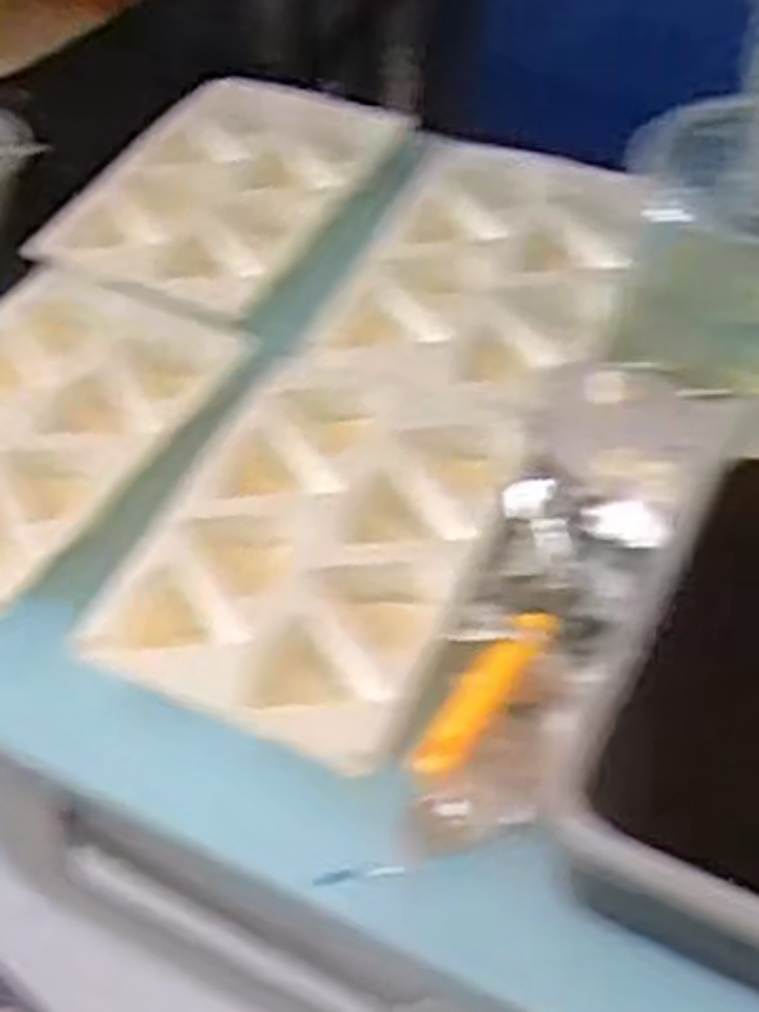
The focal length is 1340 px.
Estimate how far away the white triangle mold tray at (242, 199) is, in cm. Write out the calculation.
Edge pixels: (22, 251), (412, 125)
Actual span ≈ 25.8 cm
Span in pixels = √((412 − 22)² + (251 − 125)²) = 410 px
Depth = focal length × actual span / span in pixels = 1340 × 25.8 / 410 = 84.3 cm
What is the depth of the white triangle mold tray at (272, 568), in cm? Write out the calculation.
Edge pixels: (398, 372), (240, 726)
Actual span ≈ 18.8 cm
Span in pixels = √((398 − 240)² + (726 − 372)²) = 388 px
Depth = focal length × actual span / span in pixels = 1340 × 18.8 / 388 = 64.9 cm
